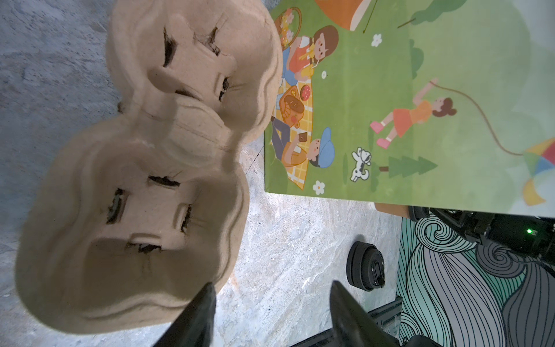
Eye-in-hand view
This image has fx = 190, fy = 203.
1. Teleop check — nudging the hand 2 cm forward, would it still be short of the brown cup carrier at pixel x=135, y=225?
Yes
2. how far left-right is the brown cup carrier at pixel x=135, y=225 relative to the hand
0.095 m left or so.
